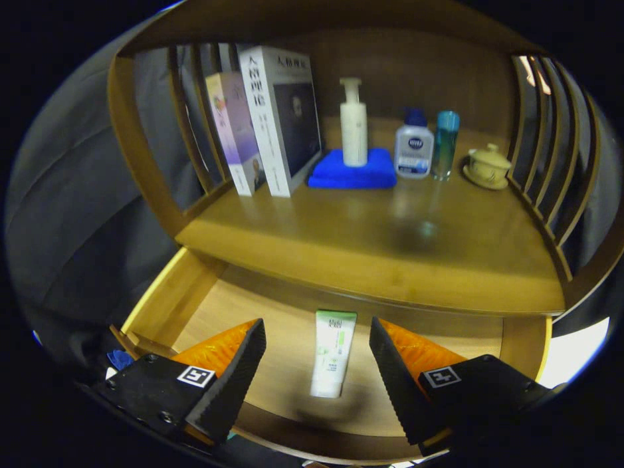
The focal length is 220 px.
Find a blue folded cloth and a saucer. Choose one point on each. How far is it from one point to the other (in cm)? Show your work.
Blue folded cloth: at (353, 172), depth: about 32.0 cm
Saucer: at (484, 183), depth: about 29.2 cm
Gap in the image plane: about 23.5 cm
Depth gap = 32.0 - 29.2 = 2.8 cm
Straight-line distance = sqrt(gap in the image plane^2 + depth gap^2) = sqrt(23.5^2 + 2.8^2) = 23.7 cm
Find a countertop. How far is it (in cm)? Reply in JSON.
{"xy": [371, 242], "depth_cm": 23.5}
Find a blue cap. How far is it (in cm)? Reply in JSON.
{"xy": [414, 119], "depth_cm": 26.3}
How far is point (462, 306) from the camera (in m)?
0.160
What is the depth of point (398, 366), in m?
0.081
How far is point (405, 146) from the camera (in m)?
0.298
